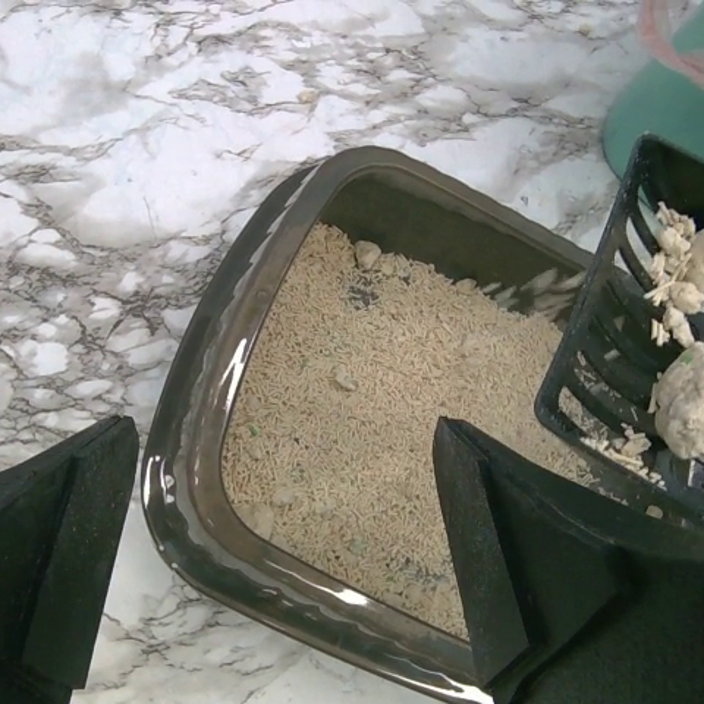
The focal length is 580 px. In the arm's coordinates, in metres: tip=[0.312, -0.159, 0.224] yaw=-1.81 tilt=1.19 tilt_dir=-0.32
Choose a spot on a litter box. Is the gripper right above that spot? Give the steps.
Litter box: pixel (390, 201)
Spot straight below the gripper: (238, 490)
Gap right in the picture ≈ 0.078 m
Gap up in the picture ≈ 0.158 m
Picture right, in the arm's axes = (cos(yaw), sin(yaw)) = (cos(-1.81), sin(-1.81)) = (-0.237, -0.972)
Picture up, in the arm's axes = (-sin(yaw), cos(yaw)) = (0.972, -0.237)
Move = gap right × picture right + gap up × picture up = 0.078 × (-0.237, -0.972) + 0.158 × (0.972, -0.237) = (0.135, -0.113) m
Target = tip + move = (0.312, -0.159) + (0.135, -0.113) = (0.447, -0.272) m
Length of the move = √(0.135² + (-0.113)²) = 0.176 m
Lined up (within 0.02 m)? 0.176 ≥ 0.02, so no
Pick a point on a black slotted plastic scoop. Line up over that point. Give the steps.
Black slotted plastic scoop: pixel (609, 363)
Spot straight below the gripper: (238, 490)
Gap right in the picture ≈ 0.097 m
Gap up in the picture ≈ 0.023 m
Picture right, in the arm's axes = (cos(yaw), sin(yaw)) = (cos(-1.81), sin(-1.81)) = (-0.237, -0.972)
Picture up, in the arm's axes = (-sin(yaw), cos(yaw)) = (0.972, -0.237)
Move = gap right × picture right + gap up × picture up = 0.097 × (-0.237, -0.972) + 0.023 × (0.972, -0.237) = (-0.001, -0.100) m
Target = tip + move = (0.312, -0.159) + (-0.001, -0.100) = (0.311, -0.259) m
Length of the move = √((-0.001)² + (-0.100)²) = 0.100 m
Lined up before moving (within 0.02 m)? 0.100 ≥ 0.02, so no
